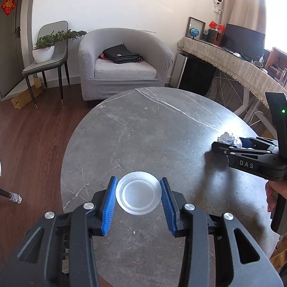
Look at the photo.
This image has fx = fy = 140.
Seen from the camera, the translucent round plastic lid at <137, 195> lies at a depth of 11.5 centimetres.
The spot at pixel <63, 94> is at a depth of 120.5 centimetres.
The spot at pixel <43, 166> sits 66.5 centimetres from the camera.
Of the spot at pixel <163, 215> and the spot at pixel <194, 39>, the lower depth value goes to the spot at pixel <163, 215>.
Checking the spot at pixel <151, 101> against the spot at pixel <209, 158>, the farther from the camera turns out to be the spot at pixel <151, 101>.
The Euclidean distance from the translucent round plastic lid at <137, 195> to the spot at pixel <163, 215> measures 5.5 centimetres.
